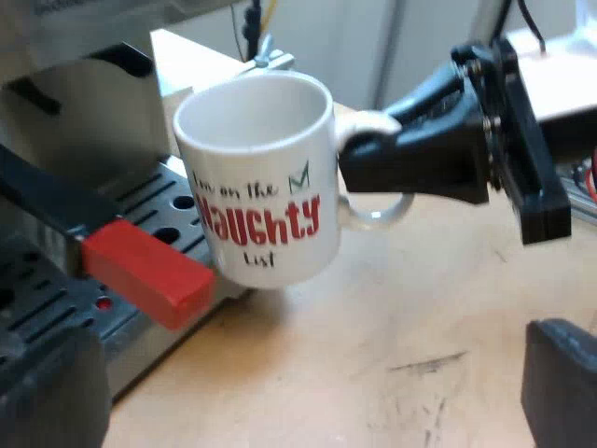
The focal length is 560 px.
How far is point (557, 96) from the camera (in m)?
0.257
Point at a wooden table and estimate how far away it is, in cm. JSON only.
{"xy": [373, 345], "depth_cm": 43.3}
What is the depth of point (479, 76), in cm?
28.4
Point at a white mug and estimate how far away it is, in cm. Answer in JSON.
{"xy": [256, 177], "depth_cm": 26.7}
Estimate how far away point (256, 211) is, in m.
0.282
